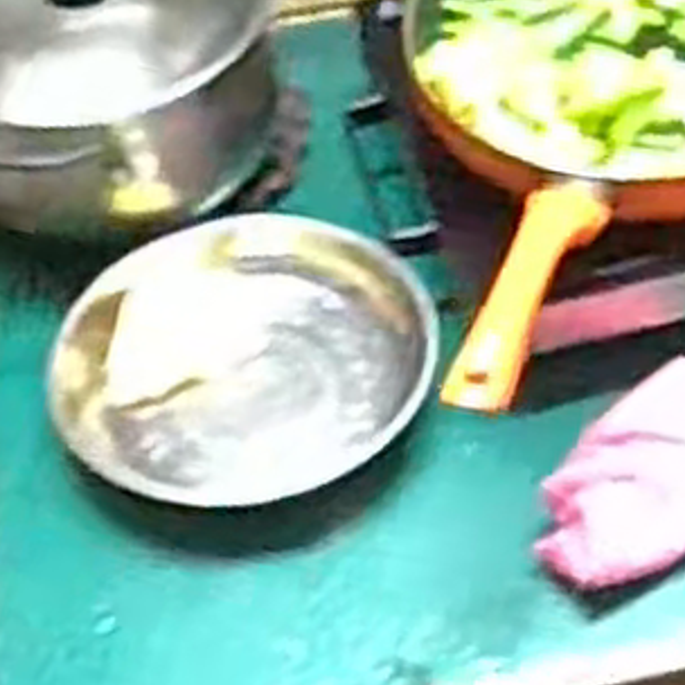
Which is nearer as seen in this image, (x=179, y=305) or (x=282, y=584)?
(x=282, y=584)

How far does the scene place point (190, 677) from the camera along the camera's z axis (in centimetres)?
81.9

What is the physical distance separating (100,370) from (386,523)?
0.620 feet

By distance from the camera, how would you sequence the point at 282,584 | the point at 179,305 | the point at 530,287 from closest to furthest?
the point at 530,287, the point at 282,584, the point at 179,305

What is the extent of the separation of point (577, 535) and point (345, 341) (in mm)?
202

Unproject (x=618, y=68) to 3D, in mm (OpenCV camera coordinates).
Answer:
(166, -165, 943)

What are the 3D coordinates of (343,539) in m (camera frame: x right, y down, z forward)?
(0.001, 0.106, 0.870)

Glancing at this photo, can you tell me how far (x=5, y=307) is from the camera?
1.02 meters

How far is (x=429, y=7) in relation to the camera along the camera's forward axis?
1007 millimetres

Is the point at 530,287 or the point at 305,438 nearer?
the point at 530,287

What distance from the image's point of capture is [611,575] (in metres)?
0.81

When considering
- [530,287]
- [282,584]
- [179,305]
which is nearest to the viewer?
[530,287]

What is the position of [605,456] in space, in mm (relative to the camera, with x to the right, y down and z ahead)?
(138, 60, 835)

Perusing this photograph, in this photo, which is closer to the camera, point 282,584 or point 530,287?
point 530,287

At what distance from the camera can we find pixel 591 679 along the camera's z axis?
80.0 cm

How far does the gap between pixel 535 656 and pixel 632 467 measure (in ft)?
0.36

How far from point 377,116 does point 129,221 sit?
174 mm

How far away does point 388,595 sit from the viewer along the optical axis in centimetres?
83.6

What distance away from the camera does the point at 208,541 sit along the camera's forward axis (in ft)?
2.89

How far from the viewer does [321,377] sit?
36.76 inches

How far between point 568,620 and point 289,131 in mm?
434

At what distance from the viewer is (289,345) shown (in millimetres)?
951

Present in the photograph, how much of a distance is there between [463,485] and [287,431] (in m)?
0.11
